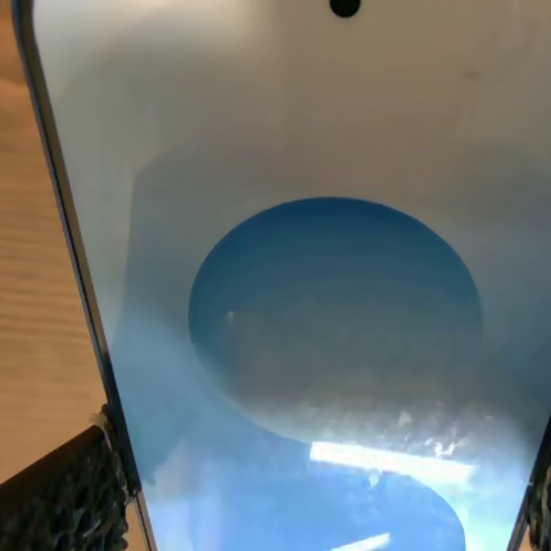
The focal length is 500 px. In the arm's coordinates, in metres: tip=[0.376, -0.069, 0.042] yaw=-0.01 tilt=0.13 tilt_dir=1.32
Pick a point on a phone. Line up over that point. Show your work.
Phone: at (349, 400)
Where the gripper would land: (332, 451)
Gap right in the picture: about 0.003 m
Gap up in the picture: about 0.017 m
Picture right, in the arm's axes = (cos(yaw), sin(yaw)) = (cos(-0.01), sin(-0.01)) = (1.000, -0.010)
Picture up, in the arm's axes = (-sin(yaw), cos(yaw)) = (0.010, 1.000)
Move = gap right * picture right + gap up * picture up = 0.003 * (1.000, -0.010) + 0.017 * (0.010, 1.000) = (0.003, 0.017) m
New position = tip + move = (0.376, -0.069) + (0.003, 0.017) = (0.379, -0.052) m
Length of the move = sqrt(0.003^2 + 0.017^2) = 0.017 m
Already lined up (within 0.02 m)? 0.017 < 0.02, so yes
